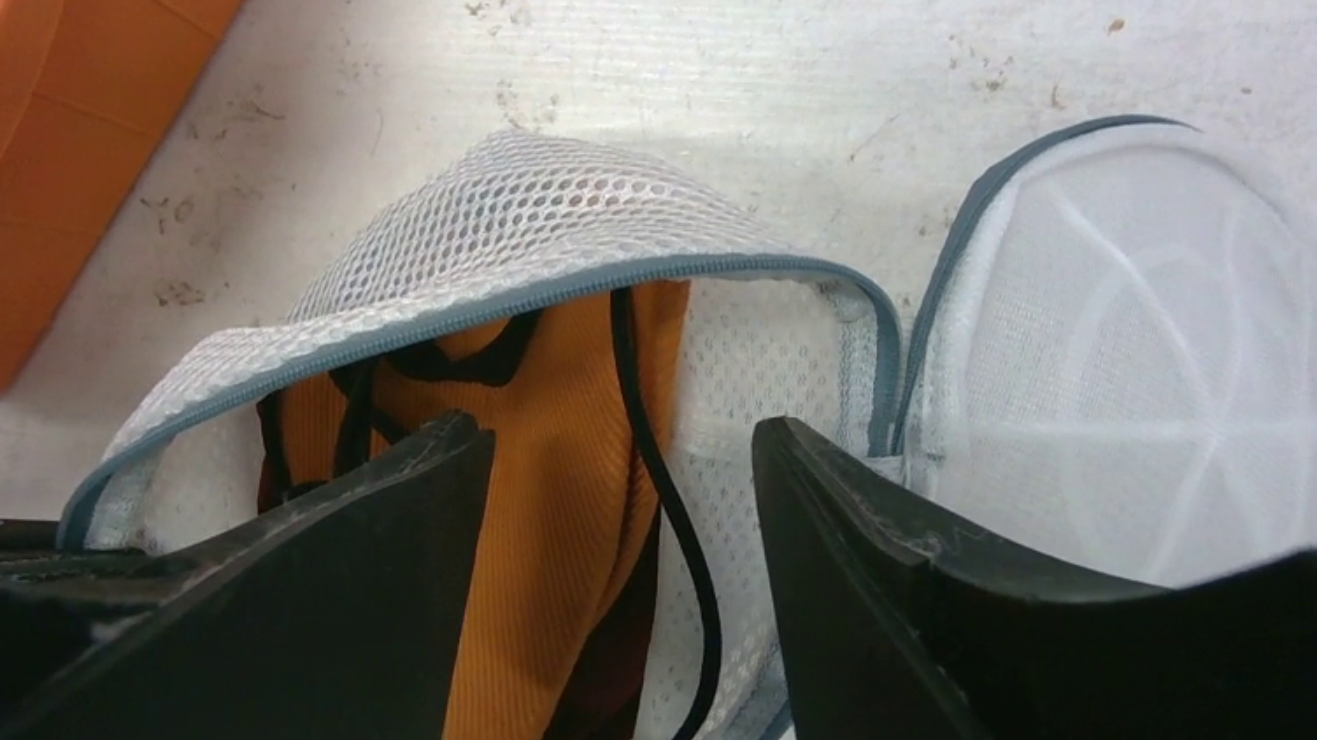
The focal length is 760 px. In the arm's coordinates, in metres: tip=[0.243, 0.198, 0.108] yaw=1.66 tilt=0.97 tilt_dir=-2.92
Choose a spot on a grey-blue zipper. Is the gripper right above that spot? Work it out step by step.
Grey-blue zipper: at (542, 295)
Spot straight below the gripper: (639, 422)
Offset right in the image ~ -0.008 m
Offset up in the image ~ 0.023 m
Image right, in the arm's axes = (cos(yaw), sin(yaw)) = (cos(1.66), sin(1.66)) = (-0.089, 0.996)
Image up, in the arm's axes = (-sin(yaw), cos(yaw)) = (-0.996, -0.089)
Move = offset right * image right + offset up * image up = -0.008 * (-0.089, 0.996) + 0.023 * (-0.996, -0.089) = (-0.022, -0.010) m
Goal = tip + move = (0.243, 0.198) + (-0.022, -0.010) = (0.221, 0.188) m
Length of the move = sqrt((-0.022)**2 + (-0.010)**2) = 0.024 m
Lined up (within 0.02 m)? 0.024 >= 0.02, so no
